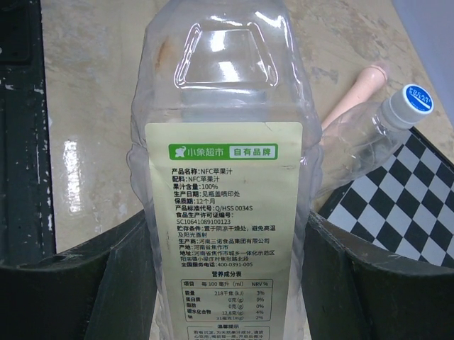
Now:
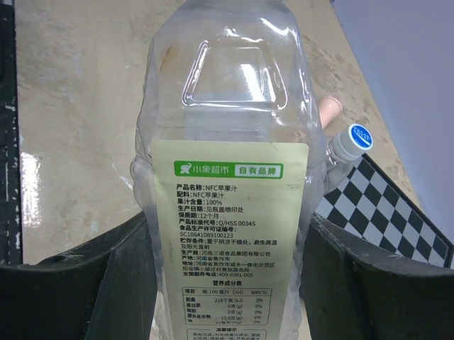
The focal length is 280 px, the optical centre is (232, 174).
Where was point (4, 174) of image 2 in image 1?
[35, 157]
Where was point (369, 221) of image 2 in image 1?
[420, 203]
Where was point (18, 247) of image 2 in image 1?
[50, 229]
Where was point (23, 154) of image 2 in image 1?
[52, 136]
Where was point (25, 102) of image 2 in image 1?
[53, 84]
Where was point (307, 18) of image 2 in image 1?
out of view
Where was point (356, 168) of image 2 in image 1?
[404, 145]
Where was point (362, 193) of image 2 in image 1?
[412, 172]
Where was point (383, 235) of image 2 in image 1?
[437, 219]
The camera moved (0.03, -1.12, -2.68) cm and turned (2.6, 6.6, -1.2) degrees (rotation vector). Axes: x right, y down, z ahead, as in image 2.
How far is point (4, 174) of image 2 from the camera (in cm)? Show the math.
Same point in image 1: (35, 157)
Lens distortion: small
Without the rotation = (35, 157) rotated by (-2.6, -6.6, 1.2) degrees = (-17, 164)
Parallax in x = -17 - 4 = -21 px
Pixels from centre = -17 - 232 = -249 px
Depth = (focal length × move right - pixels from centre × move ahead) / parallax = (280 × 0.03 - (-249) × (-2.68)) / (-21) = (8.4 - 667.32) / (-21) = -658.92 / (-21) = 31.4 cm
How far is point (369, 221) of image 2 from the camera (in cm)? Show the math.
Same point in image 1: (420, 203)
Lens distortion: small
Without the rotation = (420, 203) rotated by (-2.6, -6.6, 1.2) degrees = (377, 217)
Parallax in x = 377 - 369 = 8 px, too small to triangulate
Estimated depth ≈ 49.1 cm
